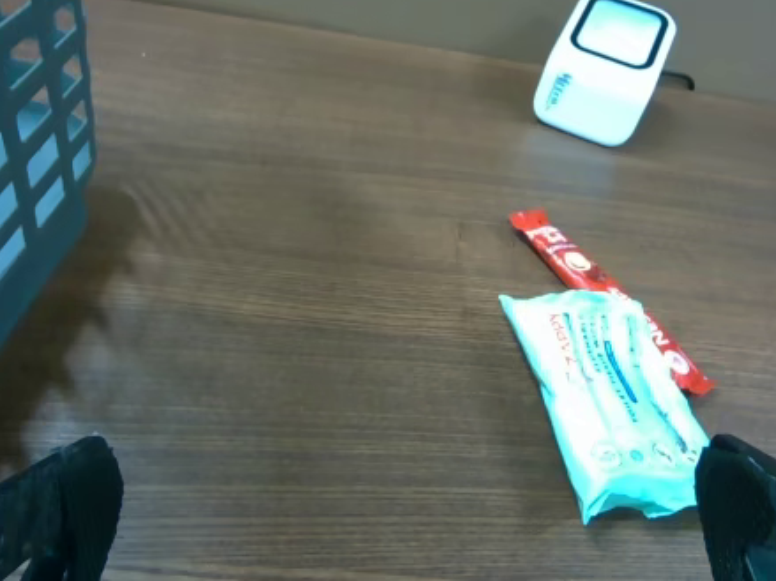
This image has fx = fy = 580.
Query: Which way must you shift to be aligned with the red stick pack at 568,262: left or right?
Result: Right
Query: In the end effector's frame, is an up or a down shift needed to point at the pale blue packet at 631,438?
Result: Down
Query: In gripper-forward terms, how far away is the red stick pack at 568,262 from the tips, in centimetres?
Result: 25.0 cm
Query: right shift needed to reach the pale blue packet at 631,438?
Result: Yes
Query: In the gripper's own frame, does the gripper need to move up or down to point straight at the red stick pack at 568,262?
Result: Down
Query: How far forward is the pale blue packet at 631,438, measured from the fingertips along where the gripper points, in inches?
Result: 4.8 in
